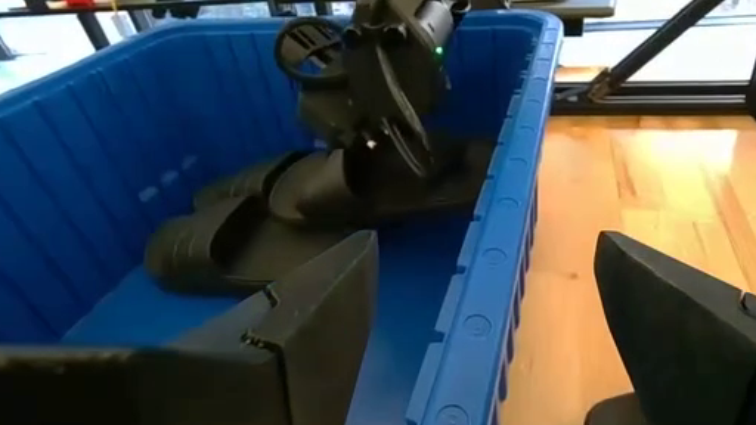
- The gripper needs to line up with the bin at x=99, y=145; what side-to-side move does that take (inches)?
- left 11.4 inches
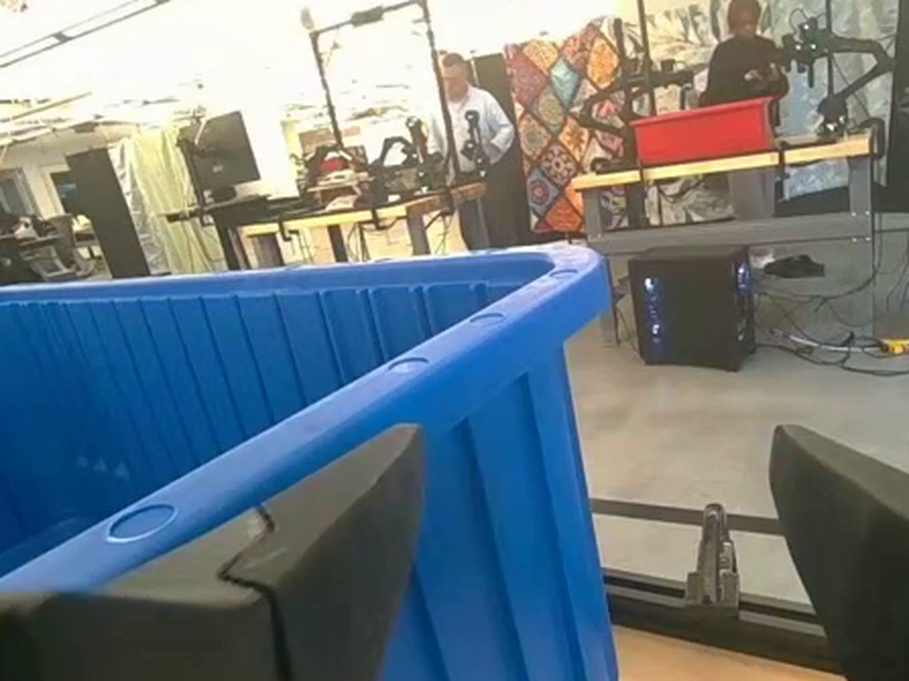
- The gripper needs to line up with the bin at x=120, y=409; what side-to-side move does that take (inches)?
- left 11.0 inches
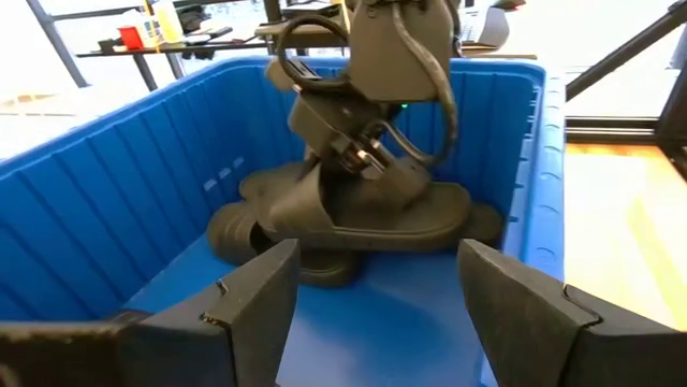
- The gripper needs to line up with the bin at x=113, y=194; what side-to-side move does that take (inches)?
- left 9.6 inches
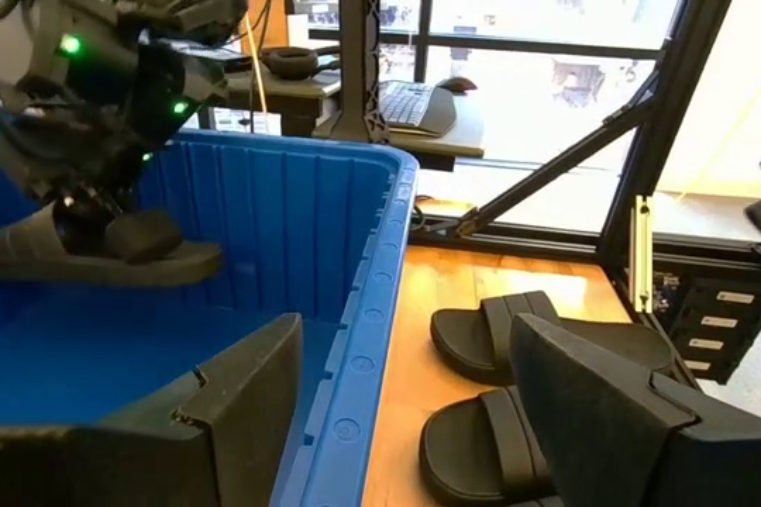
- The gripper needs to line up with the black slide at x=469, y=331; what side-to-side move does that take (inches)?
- right 4.1 inches
